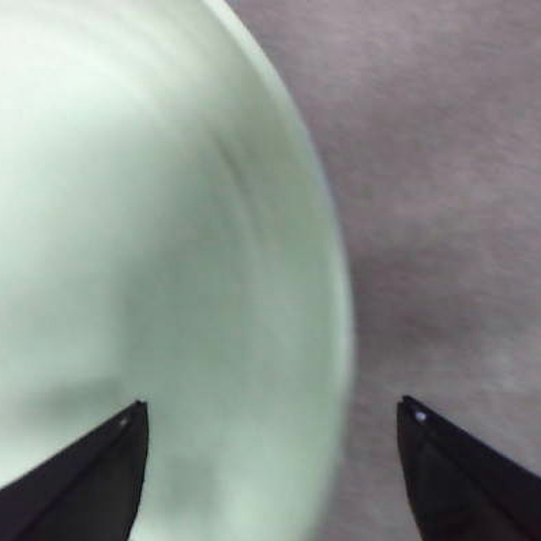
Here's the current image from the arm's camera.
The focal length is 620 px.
The plate at (x=33, y=240): left or right of the hand?
Left

How far ahead, along the approach direction, is the plate at (x=33, y=240) from the gripper fingers?
53 millimeters

in the cam frame, jaws up or down toward the plate at (x=33, y=240)
Up

